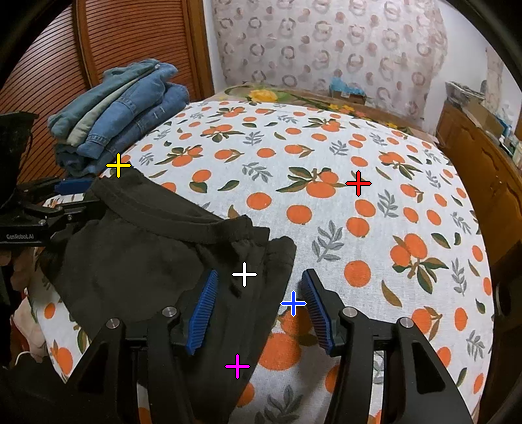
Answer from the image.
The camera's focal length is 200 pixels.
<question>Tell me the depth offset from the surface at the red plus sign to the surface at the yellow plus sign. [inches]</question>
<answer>2.1 inches.</answer>
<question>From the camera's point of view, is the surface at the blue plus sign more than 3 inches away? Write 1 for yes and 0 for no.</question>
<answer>1</answer>
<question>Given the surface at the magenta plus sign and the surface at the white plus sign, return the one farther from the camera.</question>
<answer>The surface at the white plus sign.</answer>
